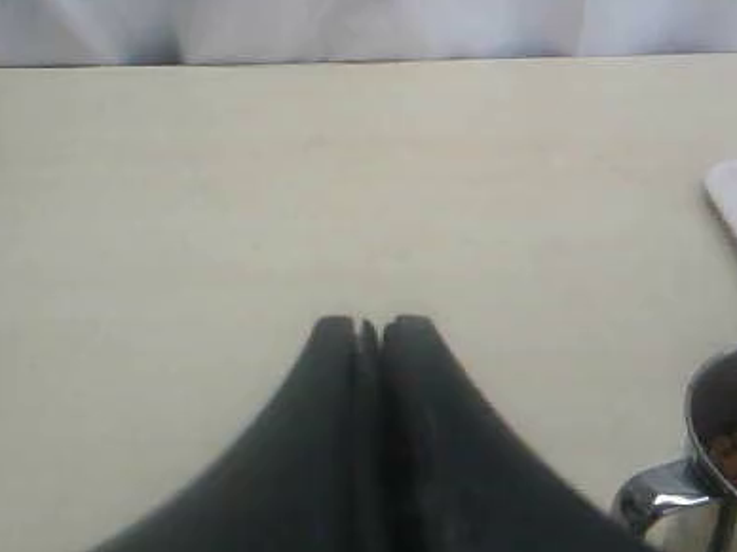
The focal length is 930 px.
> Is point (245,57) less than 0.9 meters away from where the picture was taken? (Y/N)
Y
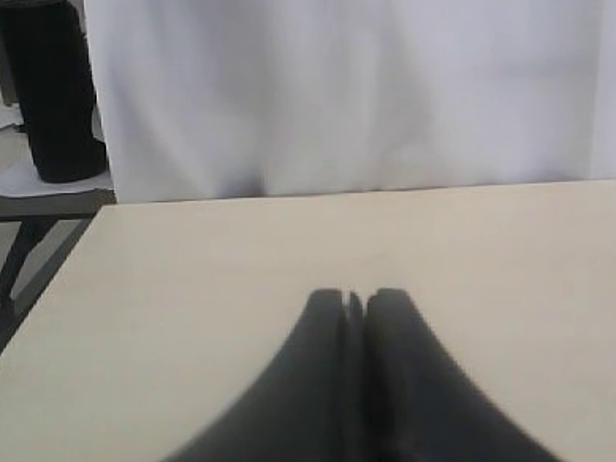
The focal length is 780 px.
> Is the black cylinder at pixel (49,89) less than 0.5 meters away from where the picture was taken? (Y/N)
N
